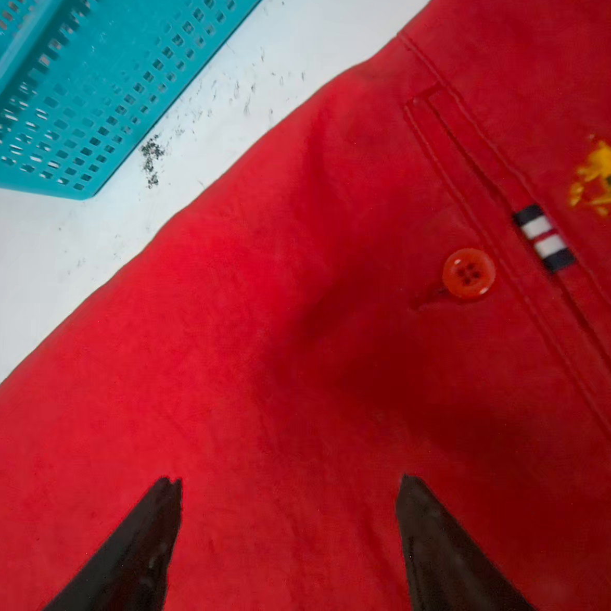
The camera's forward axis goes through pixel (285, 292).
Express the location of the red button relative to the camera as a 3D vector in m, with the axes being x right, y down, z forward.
(0.064, -0.007, 0.124)

